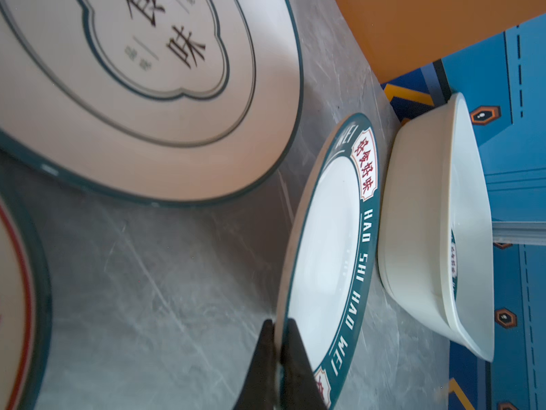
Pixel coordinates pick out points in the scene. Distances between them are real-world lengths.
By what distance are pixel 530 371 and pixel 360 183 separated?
2.422 feet

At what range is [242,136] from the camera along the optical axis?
16.9 cm

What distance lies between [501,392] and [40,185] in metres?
0.90

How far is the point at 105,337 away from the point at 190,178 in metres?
0.09

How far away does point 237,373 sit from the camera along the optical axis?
0.17 metres

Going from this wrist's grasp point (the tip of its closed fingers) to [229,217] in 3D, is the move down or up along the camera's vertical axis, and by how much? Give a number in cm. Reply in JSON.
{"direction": "up", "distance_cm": 4.1}

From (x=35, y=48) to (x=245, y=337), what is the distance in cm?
19.1

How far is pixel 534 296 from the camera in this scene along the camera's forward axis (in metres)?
0.56

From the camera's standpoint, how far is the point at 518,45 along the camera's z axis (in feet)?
0.90

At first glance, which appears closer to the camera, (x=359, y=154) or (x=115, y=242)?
(x=115, y=242)

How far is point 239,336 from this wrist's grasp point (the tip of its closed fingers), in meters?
0.09

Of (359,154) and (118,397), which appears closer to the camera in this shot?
(118,397)

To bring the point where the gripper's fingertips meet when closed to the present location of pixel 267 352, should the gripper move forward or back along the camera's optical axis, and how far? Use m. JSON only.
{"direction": "back", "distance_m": 0.023}

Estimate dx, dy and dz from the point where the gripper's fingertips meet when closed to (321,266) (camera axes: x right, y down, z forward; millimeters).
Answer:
(32, -10, 65)

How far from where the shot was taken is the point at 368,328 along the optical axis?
0.30m

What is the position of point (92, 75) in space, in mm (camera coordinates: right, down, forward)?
(-90, -60, 116)

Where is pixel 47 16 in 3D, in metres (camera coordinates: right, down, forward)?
(-0.102, -0.080, 0.106)

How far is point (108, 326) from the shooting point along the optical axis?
0.12 m

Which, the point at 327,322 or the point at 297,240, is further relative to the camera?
the point at 327,322

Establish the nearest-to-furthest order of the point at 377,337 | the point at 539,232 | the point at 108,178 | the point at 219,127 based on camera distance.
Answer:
the point at 108,178 < the point at 219,127 < the point at 377,337 < the point at 539,232

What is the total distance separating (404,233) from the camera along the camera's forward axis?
283mm

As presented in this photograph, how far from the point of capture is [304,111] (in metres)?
0.23

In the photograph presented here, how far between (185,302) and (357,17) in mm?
367

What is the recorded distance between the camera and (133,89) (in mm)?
128

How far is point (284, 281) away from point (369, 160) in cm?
14.1

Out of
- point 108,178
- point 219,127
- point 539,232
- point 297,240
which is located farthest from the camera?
point 539,232

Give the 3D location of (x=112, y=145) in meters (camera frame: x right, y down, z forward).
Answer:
(-0.081, -0.028, 0.119)
